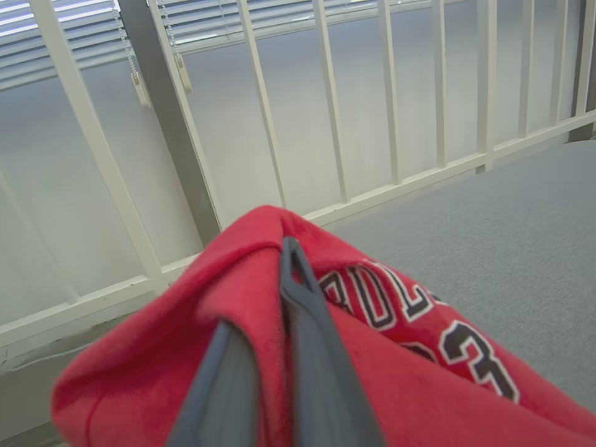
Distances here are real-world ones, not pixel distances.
(1) Could you work out the distance between the spot at pixel (590, 130) and the spot at pixel (22, 124)?
Solution: 204 cm.
(2) Would you say the spot at pixel (440, 206) is behind the spot at pixel (145, 147), depth-wise, from the camera's view? Reply YES or NO.
Solution: NO.
(3) Give me the depth of the spot at pixel (590, 130).
Solution: 133 cm.
(4) From the spot at pixel (440, 206), how far is the spot at pixel (15, 392)?
Solution: 100 cm.
(5) What is the distance between the spot at pixel (108, 80) and the spot at pixel (145, 147), measured point to point?
Solution: 20 cm.
(6) How far into the scene is the spot at pixel (22, 124), counting from the camera?
Solution: 70 cm.
